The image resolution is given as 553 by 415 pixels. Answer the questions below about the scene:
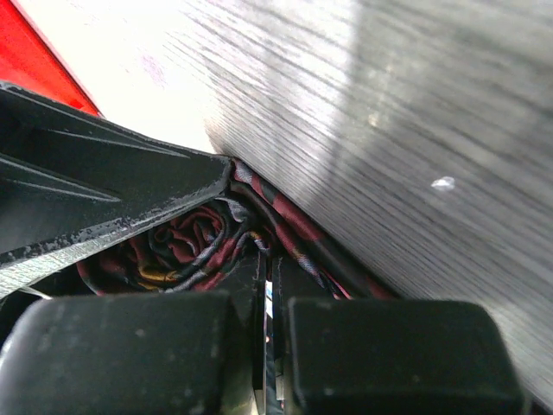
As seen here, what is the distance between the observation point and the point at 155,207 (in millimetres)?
106

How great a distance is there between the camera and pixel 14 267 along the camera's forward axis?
0.094 m

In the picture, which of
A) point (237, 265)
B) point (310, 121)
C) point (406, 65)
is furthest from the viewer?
point (237, 265)

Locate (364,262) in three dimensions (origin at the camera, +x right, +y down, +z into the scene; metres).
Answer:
(0.025, 0.016, 0.099)

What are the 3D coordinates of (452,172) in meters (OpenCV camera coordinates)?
(0.025, -0.005, 0.047)

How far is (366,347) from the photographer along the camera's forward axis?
0.032 meters

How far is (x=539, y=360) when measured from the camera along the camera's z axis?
0.103ft

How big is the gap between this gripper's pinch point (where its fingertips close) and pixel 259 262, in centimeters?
3.9

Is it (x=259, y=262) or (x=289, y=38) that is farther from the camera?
(x=259, y=262)

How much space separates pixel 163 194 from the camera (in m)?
0.108

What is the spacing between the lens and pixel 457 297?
2.85 inches

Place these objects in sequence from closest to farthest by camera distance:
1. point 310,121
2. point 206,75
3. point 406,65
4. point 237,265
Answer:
1. point 406,65
2. point 310,121
3. point 206,75
4. point 237,265

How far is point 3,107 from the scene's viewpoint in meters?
0.110

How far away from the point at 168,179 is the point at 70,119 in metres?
0.040

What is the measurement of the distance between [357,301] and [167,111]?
0.446 feet

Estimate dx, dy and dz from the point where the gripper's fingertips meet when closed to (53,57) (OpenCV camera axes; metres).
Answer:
(-0.222, -0.168, 0.186)

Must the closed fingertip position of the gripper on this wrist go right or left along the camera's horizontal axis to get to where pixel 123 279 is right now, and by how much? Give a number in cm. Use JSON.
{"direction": "left", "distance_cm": 7.4}

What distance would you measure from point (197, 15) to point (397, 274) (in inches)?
2.99

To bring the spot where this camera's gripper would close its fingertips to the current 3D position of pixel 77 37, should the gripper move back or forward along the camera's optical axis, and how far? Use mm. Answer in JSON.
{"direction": "forward", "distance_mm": 33}

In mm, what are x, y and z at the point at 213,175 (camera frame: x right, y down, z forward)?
(-22, -11, 114)

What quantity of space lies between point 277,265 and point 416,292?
41 mm

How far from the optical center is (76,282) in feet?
0.559

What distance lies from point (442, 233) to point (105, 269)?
0.162 meters

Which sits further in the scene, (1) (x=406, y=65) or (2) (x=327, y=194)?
(2) (x=327, y=194)

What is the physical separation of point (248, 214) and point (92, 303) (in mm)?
87

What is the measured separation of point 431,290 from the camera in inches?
3.11

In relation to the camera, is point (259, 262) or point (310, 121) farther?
point (259, 262)
